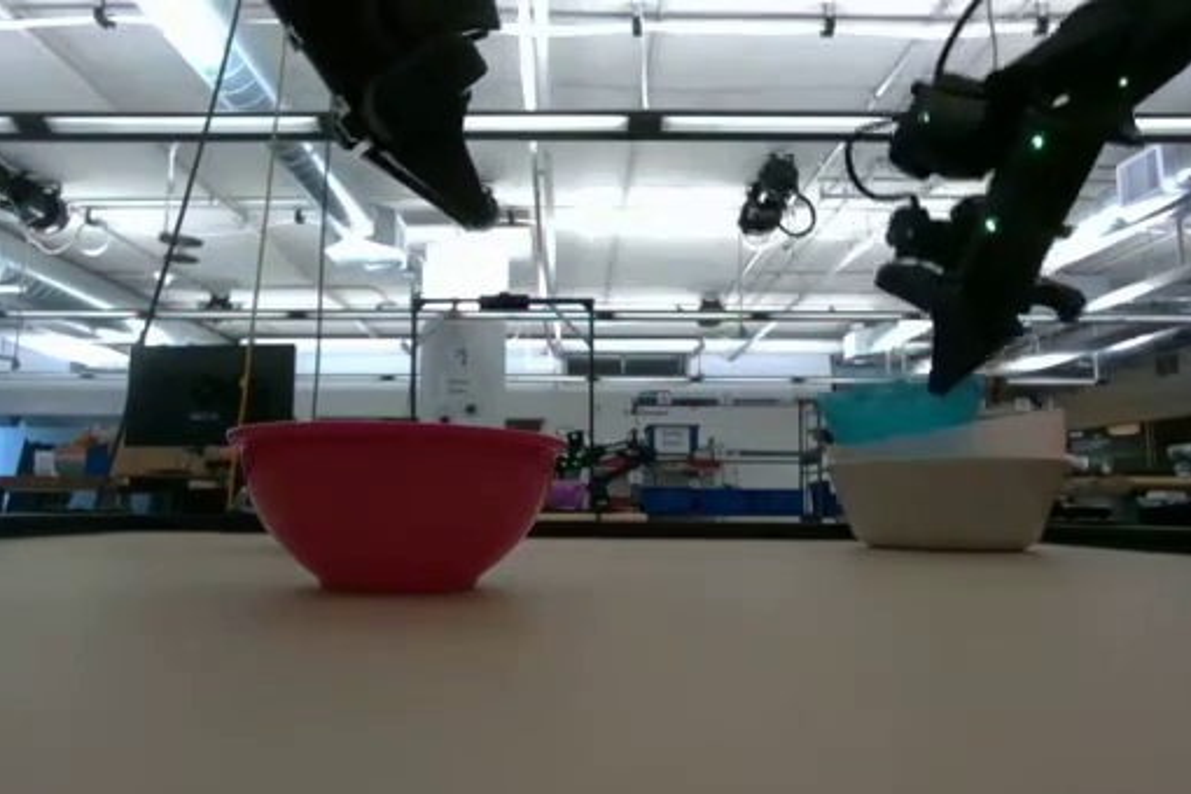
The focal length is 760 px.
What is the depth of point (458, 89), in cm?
38.0
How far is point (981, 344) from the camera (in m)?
0.564
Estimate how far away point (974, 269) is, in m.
0.551
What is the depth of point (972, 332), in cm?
56.0
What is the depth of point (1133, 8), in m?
0.475
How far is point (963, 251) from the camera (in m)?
0.562
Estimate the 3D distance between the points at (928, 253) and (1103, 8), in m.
0.179
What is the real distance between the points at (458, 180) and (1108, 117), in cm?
41.6
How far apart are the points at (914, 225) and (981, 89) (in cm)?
10.4
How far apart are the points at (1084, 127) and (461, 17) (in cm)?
40.4
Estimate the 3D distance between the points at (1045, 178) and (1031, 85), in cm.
6.5
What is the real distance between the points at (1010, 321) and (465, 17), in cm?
44.8
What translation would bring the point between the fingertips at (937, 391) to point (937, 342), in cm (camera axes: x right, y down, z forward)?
-1.0, -3.7, -2.0
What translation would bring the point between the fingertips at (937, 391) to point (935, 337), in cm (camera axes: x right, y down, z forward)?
-1.2, -4.1, -2.0
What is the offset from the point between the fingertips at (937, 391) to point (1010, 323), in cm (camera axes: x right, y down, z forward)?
3.3, -4.9, -4.2
